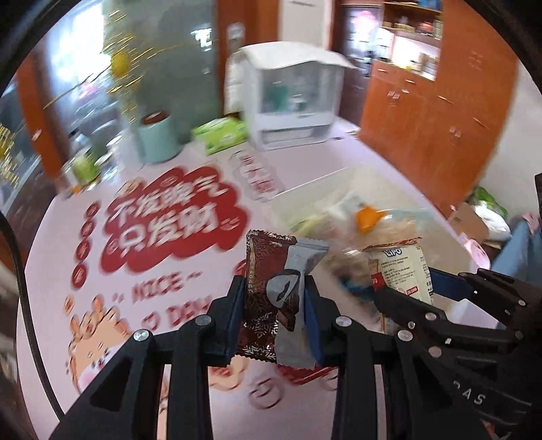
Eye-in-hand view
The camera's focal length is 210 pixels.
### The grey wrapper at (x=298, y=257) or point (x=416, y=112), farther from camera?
Point (x=416, y=112).

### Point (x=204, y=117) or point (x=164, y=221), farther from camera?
Point (x=204, y=117).

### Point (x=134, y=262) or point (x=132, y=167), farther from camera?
Point (x=132, y=167).

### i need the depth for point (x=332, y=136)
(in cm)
61.3 cm.

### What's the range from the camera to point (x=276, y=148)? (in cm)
53.7 cm.

